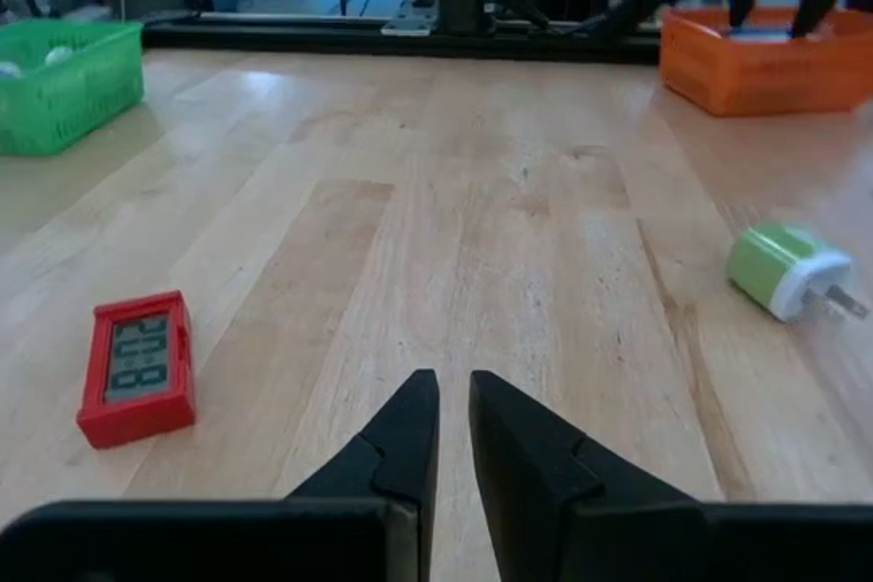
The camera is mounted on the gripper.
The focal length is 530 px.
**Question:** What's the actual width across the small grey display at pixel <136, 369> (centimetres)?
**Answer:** 2.2 cm

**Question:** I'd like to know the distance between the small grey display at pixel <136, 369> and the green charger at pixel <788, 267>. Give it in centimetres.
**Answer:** 25.5 cm

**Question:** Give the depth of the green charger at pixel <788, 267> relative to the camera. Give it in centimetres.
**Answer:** 20.8 cm

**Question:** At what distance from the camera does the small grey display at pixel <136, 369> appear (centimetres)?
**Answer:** 18.9 cm

